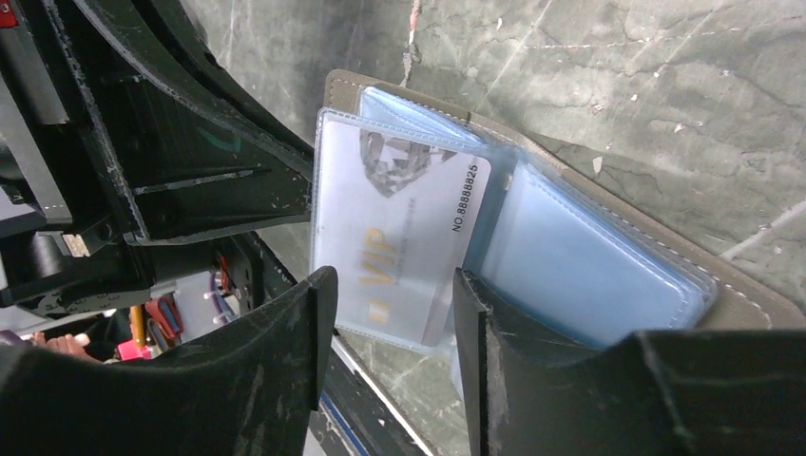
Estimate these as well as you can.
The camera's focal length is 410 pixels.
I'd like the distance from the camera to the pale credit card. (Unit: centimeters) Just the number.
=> 12.9
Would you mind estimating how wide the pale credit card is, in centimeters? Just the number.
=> 5.3
